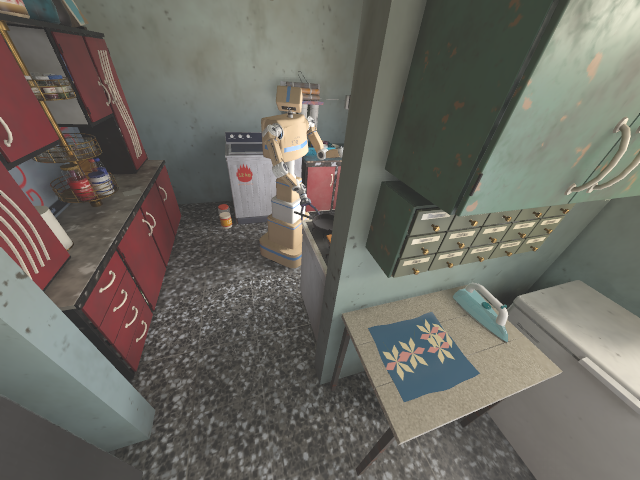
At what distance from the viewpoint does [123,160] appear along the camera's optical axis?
2165mm

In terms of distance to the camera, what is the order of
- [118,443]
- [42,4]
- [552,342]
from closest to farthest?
[552,342] < [118,443] < [42,4]

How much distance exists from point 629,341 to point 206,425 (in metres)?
2.19

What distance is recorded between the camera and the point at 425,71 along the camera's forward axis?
1.697ft

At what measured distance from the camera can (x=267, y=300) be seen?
6.918 feet

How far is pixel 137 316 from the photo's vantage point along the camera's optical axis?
1.61m

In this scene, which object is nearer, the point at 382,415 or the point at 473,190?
the point at 473,190

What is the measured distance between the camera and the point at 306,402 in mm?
1494

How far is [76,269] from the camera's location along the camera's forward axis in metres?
1.25

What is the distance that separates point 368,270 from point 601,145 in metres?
0.71

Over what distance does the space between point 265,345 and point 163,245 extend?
143.2 centimetres

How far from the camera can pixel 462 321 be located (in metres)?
1.13

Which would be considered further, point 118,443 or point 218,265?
point 218,265

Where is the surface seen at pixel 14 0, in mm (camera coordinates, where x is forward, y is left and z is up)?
(1131, 1490, 1168)

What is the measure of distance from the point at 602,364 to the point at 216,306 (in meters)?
2.32

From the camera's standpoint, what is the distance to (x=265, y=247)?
2451 mm

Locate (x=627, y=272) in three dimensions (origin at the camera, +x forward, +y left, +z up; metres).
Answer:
(1.253, -1.661, -0.176)

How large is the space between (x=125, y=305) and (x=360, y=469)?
166.3cm

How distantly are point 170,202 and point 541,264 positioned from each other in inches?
133.97

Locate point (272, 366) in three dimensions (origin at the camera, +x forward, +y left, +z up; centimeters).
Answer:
(165.5, 33.9, -90.2)

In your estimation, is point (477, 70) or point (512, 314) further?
point (512, 314)

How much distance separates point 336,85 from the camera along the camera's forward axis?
9.971 feet

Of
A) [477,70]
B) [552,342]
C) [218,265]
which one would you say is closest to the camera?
[477,70]
